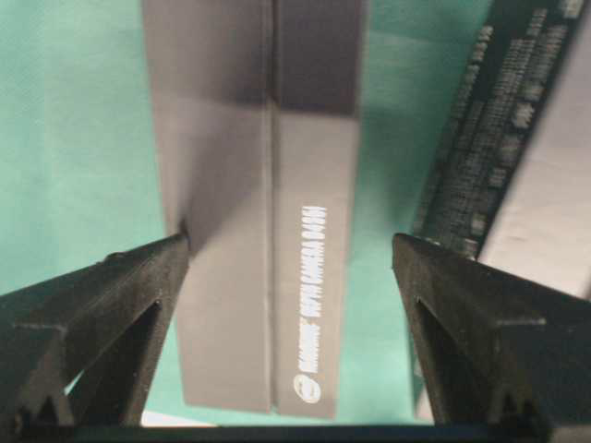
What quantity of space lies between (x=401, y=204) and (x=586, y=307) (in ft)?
0.529

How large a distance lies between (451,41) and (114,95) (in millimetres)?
131

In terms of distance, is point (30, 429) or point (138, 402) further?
point (138, 402)

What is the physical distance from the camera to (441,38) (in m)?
0.218

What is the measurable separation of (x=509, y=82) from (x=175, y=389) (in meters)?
0.228

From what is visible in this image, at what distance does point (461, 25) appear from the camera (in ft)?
0.706

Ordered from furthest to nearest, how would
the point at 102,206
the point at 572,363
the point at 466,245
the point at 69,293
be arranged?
1. the point at 102,206
2. the point at 466,245
3. the point at 69,293
4. the point at 572,363

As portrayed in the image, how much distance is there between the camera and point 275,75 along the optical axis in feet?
0.463

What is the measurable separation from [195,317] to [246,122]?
67mm

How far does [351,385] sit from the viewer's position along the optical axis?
1.052ft

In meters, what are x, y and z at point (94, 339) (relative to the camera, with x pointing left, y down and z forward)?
(0.034, 0.019, 0.104)

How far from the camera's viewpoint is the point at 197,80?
143mm

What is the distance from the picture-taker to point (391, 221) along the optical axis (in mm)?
264

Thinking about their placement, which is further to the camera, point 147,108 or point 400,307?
point 400,307

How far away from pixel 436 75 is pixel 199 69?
116 millimetres

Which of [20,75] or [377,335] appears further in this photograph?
[377,335]

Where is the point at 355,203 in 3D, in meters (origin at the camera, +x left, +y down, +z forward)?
(-0.027, -0.011, 0.259)

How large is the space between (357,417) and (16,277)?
195mm

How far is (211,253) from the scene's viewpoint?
170 mm

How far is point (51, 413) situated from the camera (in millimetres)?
91

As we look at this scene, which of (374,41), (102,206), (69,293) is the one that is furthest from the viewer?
(102,206)

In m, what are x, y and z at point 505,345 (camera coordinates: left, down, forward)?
(-0.033, 0.018, 0.094)

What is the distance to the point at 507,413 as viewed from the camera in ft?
0.291
